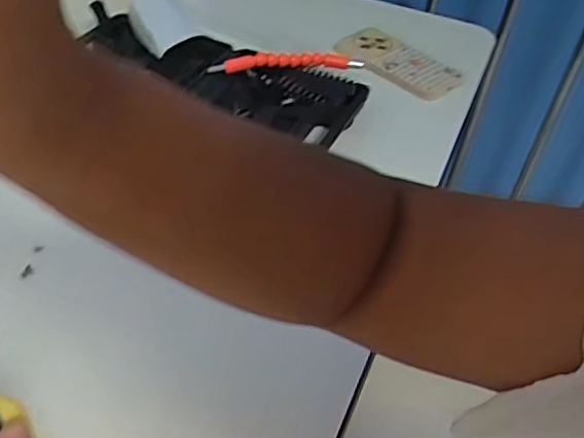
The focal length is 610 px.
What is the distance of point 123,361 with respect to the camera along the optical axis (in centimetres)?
42.6

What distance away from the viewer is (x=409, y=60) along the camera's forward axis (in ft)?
2.624

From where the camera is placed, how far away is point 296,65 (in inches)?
27.97

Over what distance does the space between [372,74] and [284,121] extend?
0.474ft

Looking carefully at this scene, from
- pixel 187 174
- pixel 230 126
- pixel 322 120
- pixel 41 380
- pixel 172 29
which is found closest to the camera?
pixel 187 174

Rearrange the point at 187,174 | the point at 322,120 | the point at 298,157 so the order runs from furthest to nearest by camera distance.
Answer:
1. the point at 322,120
2. the point at 298,157
3. the point at 187,174

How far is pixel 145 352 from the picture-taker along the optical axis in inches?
16.72

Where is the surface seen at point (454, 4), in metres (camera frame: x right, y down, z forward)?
(0.273, -0.359, 1.022)

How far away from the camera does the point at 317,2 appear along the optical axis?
3.378ft

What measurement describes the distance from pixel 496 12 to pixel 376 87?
464mm

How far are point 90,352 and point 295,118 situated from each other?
362 mm

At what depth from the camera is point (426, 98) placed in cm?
76.0

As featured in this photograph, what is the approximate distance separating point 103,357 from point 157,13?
0.497 metres

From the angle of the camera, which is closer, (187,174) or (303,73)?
(187,174)

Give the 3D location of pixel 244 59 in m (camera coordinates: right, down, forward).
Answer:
(-0.055, -0.183, 0.697)

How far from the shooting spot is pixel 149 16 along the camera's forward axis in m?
0.765

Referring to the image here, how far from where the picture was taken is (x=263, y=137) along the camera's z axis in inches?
10.37

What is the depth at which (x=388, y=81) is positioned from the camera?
2.462 feet

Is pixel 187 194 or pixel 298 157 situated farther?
pixel 298 157

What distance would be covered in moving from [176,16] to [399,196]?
0.555m

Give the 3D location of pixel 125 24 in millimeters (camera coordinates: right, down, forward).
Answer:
(-213, -249, 782)

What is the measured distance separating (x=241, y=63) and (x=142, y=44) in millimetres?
167

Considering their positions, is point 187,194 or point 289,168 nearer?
point 187,194
